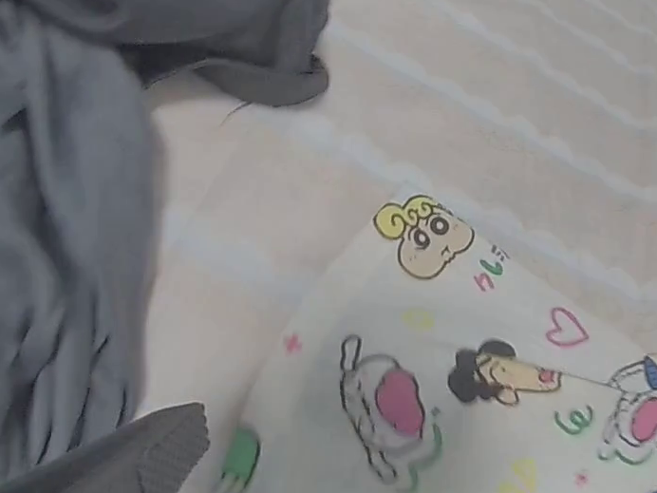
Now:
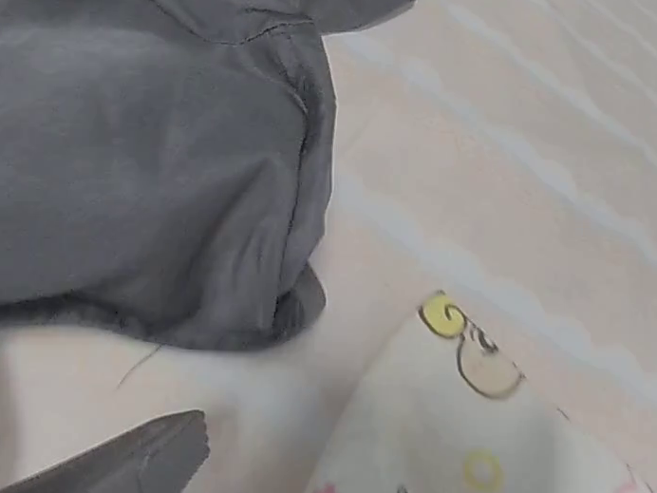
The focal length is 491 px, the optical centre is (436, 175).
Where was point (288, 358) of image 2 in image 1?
[313, 109]
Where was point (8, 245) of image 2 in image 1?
[195, 12]
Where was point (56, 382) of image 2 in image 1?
[185, 125]
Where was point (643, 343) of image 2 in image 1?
[538, 119]
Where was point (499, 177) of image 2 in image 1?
[430, 22]
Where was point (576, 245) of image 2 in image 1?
[486, 61]
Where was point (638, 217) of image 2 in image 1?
[534, 48]
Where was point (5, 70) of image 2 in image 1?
out of view
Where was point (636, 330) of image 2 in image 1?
[533, 111]
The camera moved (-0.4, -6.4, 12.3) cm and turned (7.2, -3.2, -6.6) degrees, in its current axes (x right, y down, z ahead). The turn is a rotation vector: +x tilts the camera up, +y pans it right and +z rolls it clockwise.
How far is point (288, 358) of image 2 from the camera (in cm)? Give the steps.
In image 1: (313, 109)
Lens distortion: too large to triangulate
Estimated depth: about 13.9 cm
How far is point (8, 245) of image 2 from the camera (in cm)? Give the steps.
In image 1: (195, 12)
Lens distortion: too large to triangulate
Estimated depth: about 6.9 cm
